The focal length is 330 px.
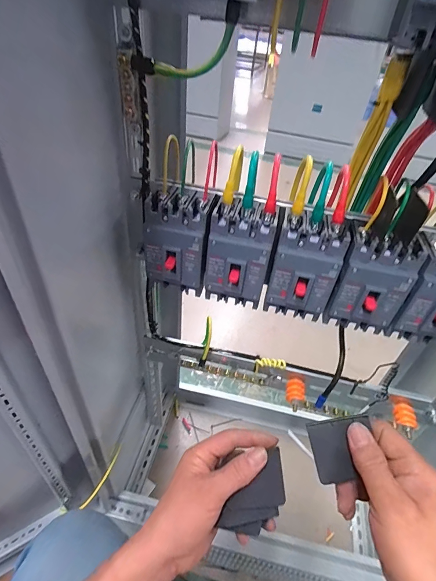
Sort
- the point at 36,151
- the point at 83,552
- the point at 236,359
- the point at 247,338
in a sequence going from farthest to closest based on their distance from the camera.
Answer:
the point at 247,338
the point at 236,359
the point at 83,552
the point at 36,151

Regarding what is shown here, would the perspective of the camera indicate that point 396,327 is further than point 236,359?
No

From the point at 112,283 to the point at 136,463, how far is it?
1.849 ft

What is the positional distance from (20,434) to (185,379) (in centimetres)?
73.6

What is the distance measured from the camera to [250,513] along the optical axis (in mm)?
307

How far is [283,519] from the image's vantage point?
847mm

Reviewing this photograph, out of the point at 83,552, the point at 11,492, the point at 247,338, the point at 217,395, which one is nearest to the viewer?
the point at 83,552

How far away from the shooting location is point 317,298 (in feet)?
1.351

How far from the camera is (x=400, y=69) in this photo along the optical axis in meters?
0.283

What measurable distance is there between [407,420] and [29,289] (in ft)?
2.037

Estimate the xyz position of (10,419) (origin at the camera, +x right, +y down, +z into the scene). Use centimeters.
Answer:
(-21.7, 13.4, 34.6)

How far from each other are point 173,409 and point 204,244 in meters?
0.731

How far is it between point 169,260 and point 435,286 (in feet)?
1.006

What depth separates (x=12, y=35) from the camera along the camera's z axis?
22.7cm

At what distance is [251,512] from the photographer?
0.307 meters

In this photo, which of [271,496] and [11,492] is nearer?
[271,496]

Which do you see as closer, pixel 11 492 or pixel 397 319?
pixel 397 319

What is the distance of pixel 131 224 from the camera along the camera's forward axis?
49.9 centimetres

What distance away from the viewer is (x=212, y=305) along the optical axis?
4.161 ft

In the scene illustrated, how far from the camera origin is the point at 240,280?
0.415 meters

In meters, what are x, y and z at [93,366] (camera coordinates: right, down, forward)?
(-0.197, 0.120, 0.527)

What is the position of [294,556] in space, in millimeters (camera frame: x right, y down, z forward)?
(142, 495, 618)

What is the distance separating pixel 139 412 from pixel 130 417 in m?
0.046
